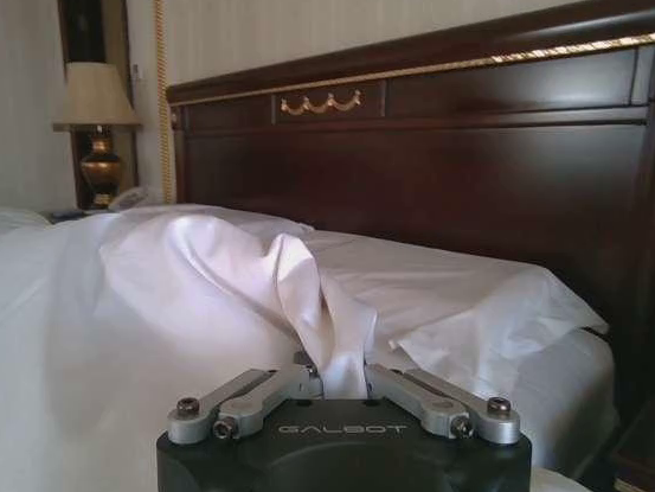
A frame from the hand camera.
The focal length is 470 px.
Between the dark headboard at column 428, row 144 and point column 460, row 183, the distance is 0.135 m.
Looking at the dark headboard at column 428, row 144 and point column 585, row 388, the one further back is the dark headboard at column 428, row 144.
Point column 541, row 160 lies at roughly 1.024 m from the camera.
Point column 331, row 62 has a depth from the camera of 1.369 m.
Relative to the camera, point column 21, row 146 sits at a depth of 3.154 m.
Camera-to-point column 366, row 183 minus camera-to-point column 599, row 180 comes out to 0.422 m.
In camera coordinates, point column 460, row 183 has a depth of 1.168 m.
